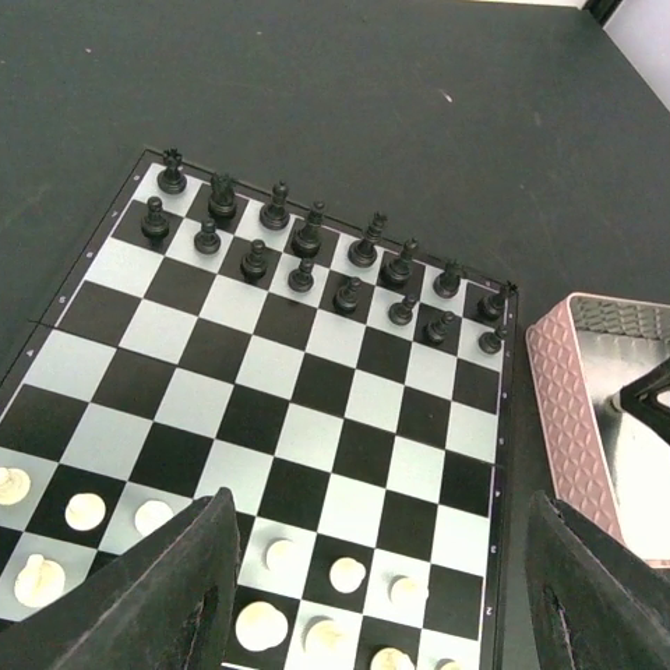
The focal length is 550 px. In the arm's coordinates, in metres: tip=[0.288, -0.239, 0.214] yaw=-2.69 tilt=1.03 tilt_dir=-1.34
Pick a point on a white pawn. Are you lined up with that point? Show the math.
White pawn: pixel (7, 482)
Where the gripper would land if it went straight down: (246, 610)
Offset right in the picture ≈ -0.107 m
Offset up in the picture ≈ 0.044 m
Picture right, in the arm's axes = (cos(yaw), sin(yaw)) = (cos(-2.69), sin(-2.69)) = (-0.900, -0.436)
Picture up, in the arm's axes = (-sin(yaw), cos(yaw)) = (0.436, -0.900)
Move = offset right · picture right + offset up · picture up = -0.107 · (-0.900, -0.436) + 0.044 · (0.436, -0.900) = (0.115, 0.007) m
New position = tip + move = (0.288, -0.239) + (0.115, 0.007) = (0.403, -0.232) m
Distance to move = √(0.115² + 0.007²) = 0.115 m
Lined up (within 0.02 m)? 0.115 ≥ 0.02, so no
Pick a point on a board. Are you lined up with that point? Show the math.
Board: pixel (172, 380)
Where the gripper would land if it went straight down: (246, 610)
Offset right in the picture ≈ -0.052 m
Offset up in the picture ≈ 0.108 m
Picture right, in the arm's axes = (cos(yaw), sin(yaw)) = (cos(-2.69), sin(-2.69)) = (-0.900, -0.436)
Picture up, in the arm's axes = (-sin(yaw), cos(yaw)) = (0.436, -0.900)
Move = offset right · picture right + offset up · picture up = -0.052 · (-0.900, -0.436) + 0.108 · (0.436, -0.900) = (0.094, -0.075) m
New position = tip + move = (0.288, -0.239) + (0.094, -0.075) = (0.382, -0.314) m
Distance to move = √(0.094² + (-0.075)²) = 0.120 m
Lined up (within 0.02 m)? 0.120 ≥ 0.02, so no
